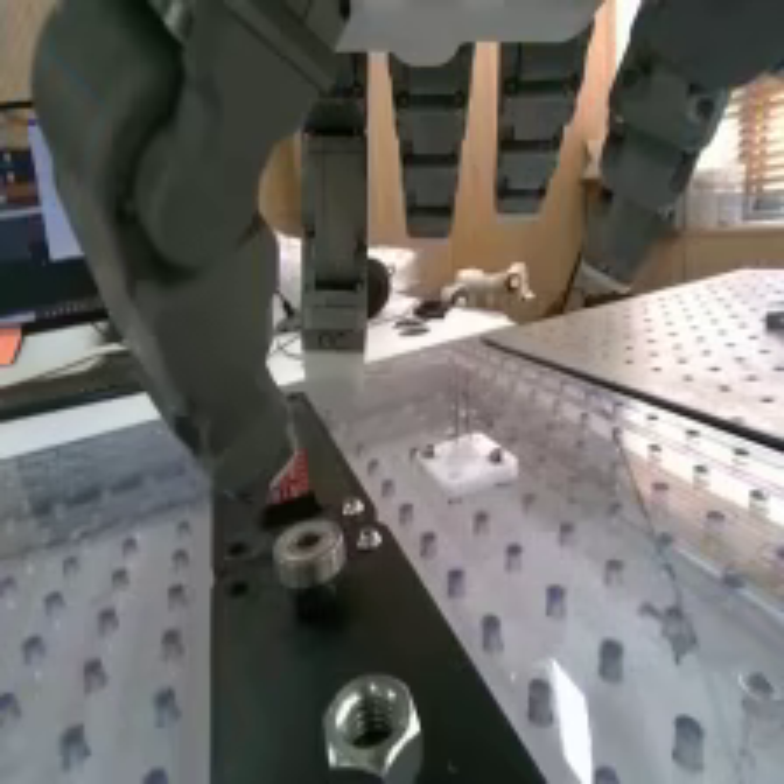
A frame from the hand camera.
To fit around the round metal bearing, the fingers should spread 0.02 m.
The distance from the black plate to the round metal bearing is 0.05 m.
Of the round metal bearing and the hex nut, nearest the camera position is the hex nut.
